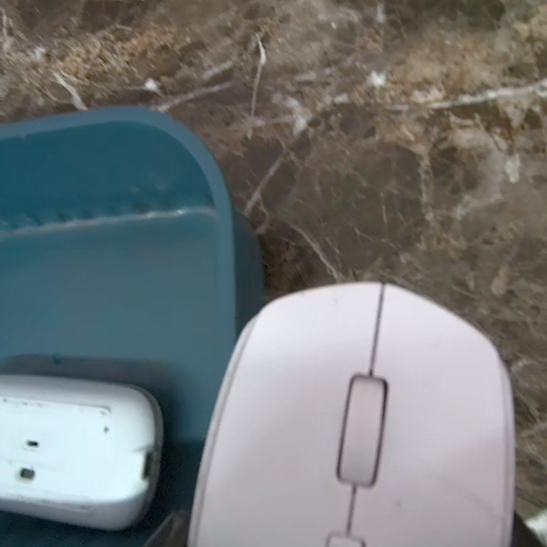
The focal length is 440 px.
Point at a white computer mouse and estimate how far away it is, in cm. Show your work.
Position in the image: (353, 519)
Edge pixels: (199, 479), (513, 479)
Size in pixels = 513 - 199 = 314 px
Physical size ~ 5.4 cm
Distance = focal length * physical size / size in pixels = 440 * 5.4 / 314 = 7.6 cm
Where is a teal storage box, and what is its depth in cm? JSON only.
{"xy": [39, 247], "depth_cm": 23.9}
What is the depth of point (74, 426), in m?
0.190
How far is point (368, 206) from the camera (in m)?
0.209
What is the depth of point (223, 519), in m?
0.075
